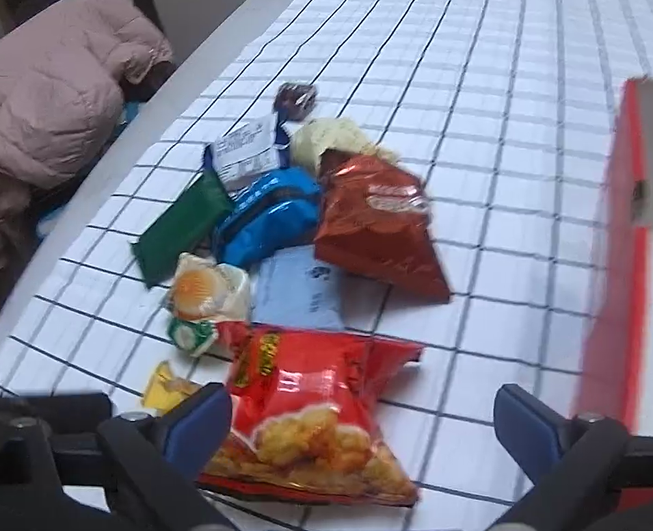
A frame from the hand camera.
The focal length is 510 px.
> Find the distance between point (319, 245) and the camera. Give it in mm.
Around 259 mm
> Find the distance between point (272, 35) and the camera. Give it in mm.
Around 593 mm
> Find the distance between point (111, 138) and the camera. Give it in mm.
Around 996 mm
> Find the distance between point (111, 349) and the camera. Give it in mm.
Around 315 mm
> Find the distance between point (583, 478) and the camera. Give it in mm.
Around 67 mm
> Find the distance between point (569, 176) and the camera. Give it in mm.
Around 346 mm
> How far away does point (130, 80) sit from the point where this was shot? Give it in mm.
Around 1017 mm
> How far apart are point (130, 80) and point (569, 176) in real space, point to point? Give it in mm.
Around 974 mm
